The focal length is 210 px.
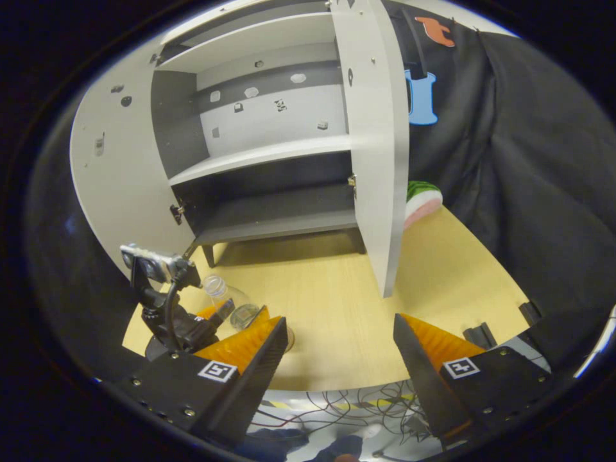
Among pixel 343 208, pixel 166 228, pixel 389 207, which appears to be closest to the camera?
pixel 389 207

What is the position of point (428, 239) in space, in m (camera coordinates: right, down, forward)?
(0.362, 0.026, 0.539)

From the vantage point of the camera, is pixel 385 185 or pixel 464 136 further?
pixel 464 136

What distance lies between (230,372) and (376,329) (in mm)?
384

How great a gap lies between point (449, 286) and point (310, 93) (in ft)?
2.48

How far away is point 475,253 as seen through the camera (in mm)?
444

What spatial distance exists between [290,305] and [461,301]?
0.41 meters

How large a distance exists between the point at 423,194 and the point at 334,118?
1.296 feet

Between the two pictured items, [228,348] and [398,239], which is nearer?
[228,348]

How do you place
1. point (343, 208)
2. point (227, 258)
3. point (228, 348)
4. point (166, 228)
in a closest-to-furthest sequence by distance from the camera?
point (228, 348) < point (166, 228) < point (343, 208) < point (227, 258)

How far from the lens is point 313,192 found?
66.5 centimetres

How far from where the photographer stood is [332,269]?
0.54m

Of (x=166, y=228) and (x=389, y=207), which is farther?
(x=166, y=228)

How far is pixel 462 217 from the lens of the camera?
0.85 meters

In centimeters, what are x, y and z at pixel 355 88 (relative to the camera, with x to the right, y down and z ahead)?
(5.9, -23.9, 22.4)

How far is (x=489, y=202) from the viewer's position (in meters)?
0.71

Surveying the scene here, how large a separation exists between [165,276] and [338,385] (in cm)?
36.2

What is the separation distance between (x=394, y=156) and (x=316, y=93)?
0.57 m

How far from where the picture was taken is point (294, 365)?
334 mm

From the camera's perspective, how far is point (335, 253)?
1.933 ft

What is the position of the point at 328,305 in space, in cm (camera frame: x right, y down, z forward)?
(4.3, 19.7, 45.0)

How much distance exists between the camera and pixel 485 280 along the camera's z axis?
364mm

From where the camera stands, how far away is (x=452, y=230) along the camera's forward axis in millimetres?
541
